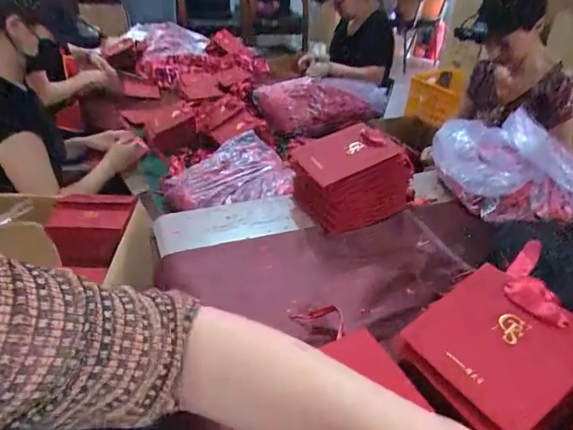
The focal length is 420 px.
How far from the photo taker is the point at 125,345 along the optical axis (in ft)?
0.82

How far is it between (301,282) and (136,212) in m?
0.40

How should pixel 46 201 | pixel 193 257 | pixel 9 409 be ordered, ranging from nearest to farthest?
pixel 9 409 → pixel 193 257 → pixel 46 201

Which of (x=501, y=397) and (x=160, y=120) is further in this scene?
(x=160, y=120)

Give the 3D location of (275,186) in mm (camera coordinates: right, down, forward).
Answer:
(-24, -63, 945)

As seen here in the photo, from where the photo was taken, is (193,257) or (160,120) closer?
(193,257)

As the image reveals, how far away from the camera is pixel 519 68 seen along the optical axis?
3.917 feet

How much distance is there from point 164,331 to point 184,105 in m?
1.25

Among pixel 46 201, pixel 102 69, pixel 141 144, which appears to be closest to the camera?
pixel 46 201

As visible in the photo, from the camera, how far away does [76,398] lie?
0.23m

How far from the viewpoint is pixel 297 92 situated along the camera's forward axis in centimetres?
136.7

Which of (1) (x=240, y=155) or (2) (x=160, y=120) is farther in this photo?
(2) (x=160, y=120)

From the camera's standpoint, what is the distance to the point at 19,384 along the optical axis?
20.7 cm

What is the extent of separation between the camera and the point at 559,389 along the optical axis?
37.0 centimetres

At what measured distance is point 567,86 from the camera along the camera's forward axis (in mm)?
1152

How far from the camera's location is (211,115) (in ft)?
4.59

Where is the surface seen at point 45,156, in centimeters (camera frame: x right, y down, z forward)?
(-63.5, -15.2, 115.1)

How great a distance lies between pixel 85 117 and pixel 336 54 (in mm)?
1119

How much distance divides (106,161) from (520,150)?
1158 mm

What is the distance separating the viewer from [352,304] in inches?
27.46

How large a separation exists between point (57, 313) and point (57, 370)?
0.03m

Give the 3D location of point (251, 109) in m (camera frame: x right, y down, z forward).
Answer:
(-0.108, -0.329, 1.332)

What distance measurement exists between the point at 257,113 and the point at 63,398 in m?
1.22
